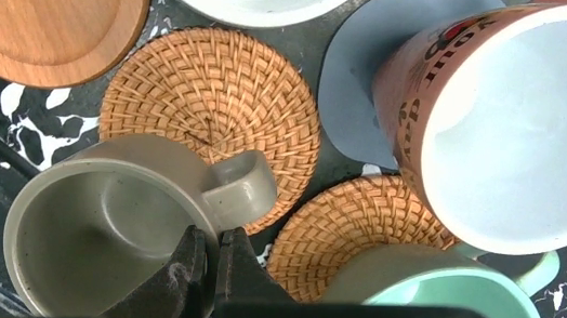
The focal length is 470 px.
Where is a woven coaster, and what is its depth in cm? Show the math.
Position in the image: (207, 90)
Edge pixels: (130, 58), (312, 173)
Size in pixels = sqrt((312 - 130)^2 + (173 - 58)^2) = 215 px
Actual size: about 9.5 cm
Distance = focal length * actual size / size in pixels = 470 * 9.5 / 215 = 20.8 cm
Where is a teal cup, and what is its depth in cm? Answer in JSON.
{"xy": [397, 274], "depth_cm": 17.3}
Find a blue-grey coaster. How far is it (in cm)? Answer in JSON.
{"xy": [417, 8], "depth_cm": 19.5}
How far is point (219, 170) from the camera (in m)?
0.145
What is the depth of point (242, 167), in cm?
13.9
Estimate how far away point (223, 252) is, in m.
0.117
